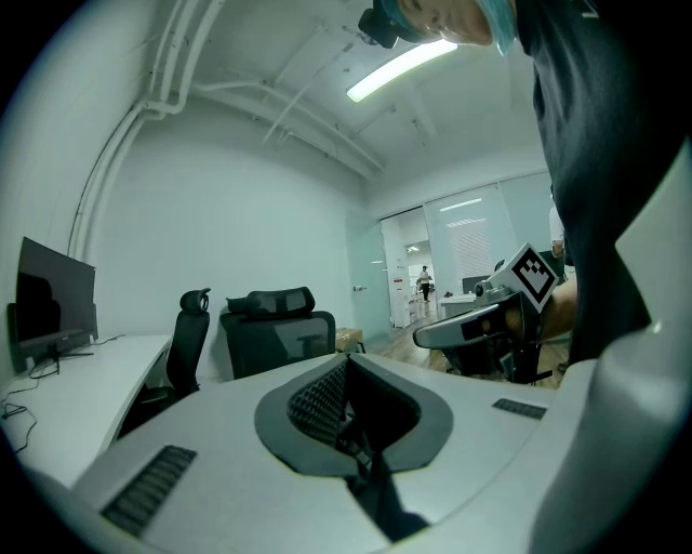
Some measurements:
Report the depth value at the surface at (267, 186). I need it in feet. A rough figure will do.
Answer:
around 6 ft
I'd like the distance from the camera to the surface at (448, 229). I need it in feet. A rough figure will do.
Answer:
around 8 ft
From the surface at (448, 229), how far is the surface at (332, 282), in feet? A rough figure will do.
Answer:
around 7 ft
